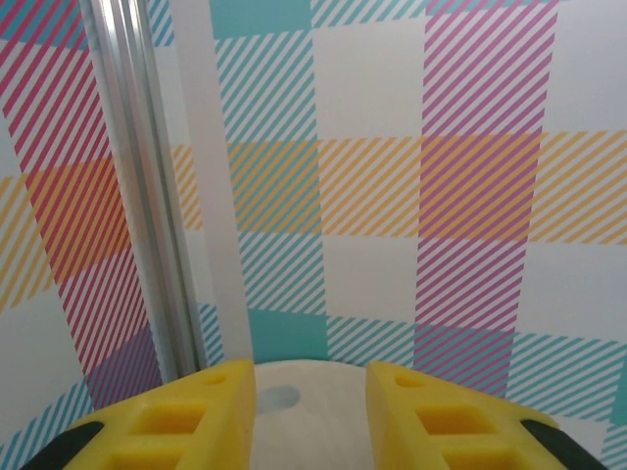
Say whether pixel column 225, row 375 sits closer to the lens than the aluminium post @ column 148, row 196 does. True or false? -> true
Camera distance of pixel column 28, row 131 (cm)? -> 27 cm
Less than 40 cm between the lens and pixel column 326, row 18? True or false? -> true
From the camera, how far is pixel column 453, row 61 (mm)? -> 287 mm
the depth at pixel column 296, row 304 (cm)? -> 40 cm
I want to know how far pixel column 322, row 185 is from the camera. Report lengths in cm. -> 35 cm
